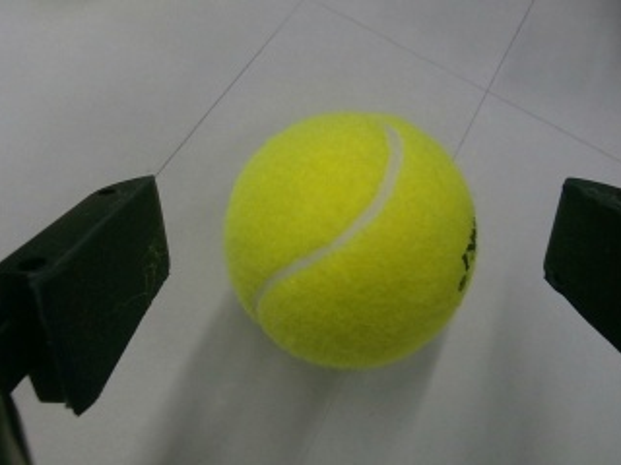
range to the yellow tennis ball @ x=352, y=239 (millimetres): 86
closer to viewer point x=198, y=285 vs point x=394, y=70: point x=198, y=285
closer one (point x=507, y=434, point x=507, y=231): point x=507, y=434
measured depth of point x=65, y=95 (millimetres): 161
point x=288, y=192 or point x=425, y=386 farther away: point x=425, y=386
